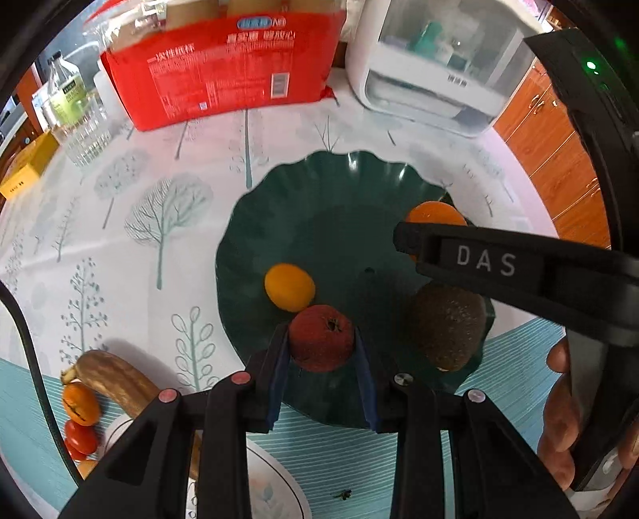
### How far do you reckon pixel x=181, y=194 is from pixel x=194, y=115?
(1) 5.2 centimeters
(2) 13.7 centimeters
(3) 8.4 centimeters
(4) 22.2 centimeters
(2) 13.7 centimeters

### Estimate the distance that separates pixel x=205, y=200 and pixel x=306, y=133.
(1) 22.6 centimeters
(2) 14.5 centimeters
(2) 14.5 centimeters

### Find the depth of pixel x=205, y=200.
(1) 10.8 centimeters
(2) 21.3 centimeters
(2) 21.3 centimeters

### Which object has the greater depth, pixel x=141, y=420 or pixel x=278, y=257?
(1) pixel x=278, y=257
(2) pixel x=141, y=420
(1) pixel x=278, y=257

